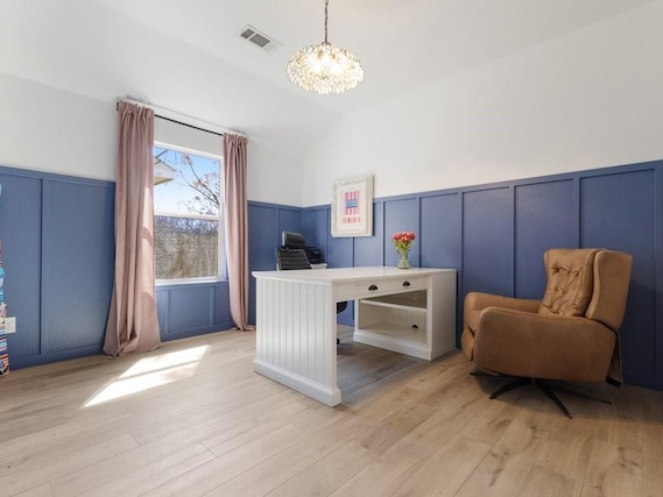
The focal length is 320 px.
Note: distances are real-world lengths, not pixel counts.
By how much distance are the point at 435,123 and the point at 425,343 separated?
2321mm

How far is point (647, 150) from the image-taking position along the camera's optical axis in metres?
2.30

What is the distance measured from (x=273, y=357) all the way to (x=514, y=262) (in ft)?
7.54

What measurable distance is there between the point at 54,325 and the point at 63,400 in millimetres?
1062

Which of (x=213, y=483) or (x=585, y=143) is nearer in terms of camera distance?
(x=213, y=483)

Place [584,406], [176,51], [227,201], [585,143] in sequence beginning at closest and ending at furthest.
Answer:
[584,406], [585,143], [176,51], [227,201]

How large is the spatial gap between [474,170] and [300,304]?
2.23 meters

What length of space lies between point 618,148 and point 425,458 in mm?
2656

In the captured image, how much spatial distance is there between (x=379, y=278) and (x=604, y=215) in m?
1.87

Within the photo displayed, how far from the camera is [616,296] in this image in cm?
191

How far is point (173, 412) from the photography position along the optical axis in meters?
2.05

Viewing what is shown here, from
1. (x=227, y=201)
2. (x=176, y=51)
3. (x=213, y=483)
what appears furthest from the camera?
(x=227, y=201)

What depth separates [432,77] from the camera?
3.41m

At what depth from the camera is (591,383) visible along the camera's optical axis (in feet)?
7.84

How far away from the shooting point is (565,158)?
2.66 meters

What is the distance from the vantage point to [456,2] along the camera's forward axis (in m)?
2.43

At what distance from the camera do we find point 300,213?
198 inches

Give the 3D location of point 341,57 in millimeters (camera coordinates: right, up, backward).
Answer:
(75, 1269, -2153)

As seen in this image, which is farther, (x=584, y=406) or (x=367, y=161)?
(x=367, y=161)

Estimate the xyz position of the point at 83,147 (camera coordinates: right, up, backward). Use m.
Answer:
(-2.29, 0.94, -3.11)

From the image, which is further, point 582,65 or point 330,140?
point 330,140

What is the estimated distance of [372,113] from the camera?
13.5 ft

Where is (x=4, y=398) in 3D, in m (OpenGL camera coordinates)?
(-2.17, -1.00, -2.26)
